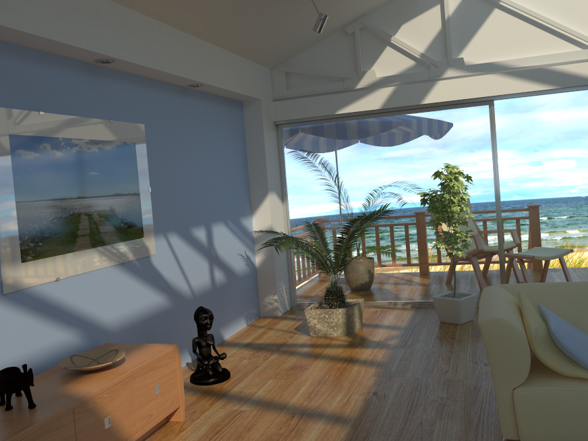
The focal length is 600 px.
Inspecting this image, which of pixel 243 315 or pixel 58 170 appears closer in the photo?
pixel 58 170

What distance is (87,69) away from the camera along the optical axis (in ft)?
12.2

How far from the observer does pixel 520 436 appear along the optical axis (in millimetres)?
2775

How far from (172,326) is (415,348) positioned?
185cm

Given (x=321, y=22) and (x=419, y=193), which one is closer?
(x=321, y=22)

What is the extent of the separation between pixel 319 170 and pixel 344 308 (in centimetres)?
172

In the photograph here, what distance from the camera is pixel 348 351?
184 inches

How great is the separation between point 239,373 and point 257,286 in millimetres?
1822

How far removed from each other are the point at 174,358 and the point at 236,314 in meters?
2.11

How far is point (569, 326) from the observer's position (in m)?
2.98

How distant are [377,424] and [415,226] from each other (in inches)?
119

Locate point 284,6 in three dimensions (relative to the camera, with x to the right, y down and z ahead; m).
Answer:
(-0.07, -1.76, 4.87)

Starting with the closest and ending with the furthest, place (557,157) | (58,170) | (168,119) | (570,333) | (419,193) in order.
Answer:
(570,333)
(58,170)
(168,119)
(419,193)
(557,157)

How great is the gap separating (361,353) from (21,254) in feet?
8.50

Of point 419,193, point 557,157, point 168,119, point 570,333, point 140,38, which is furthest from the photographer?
point 557,157

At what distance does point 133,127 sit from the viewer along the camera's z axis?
414 cm

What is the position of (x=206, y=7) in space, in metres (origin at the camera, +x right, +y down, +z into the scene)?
(-0.64, -1.54, 4.28)

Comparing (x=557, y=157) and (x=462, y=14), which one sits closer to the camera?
(x=462, y=14)

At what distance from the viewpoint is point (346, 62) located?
238 inches

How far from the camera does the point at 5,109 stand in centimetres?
305

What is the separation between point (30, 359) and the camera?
124 inches

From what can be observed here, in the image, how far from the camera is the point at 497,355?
9.19ft

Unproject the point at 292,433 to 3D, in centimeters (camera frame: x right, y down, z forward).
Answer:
(-1, 115, 326)
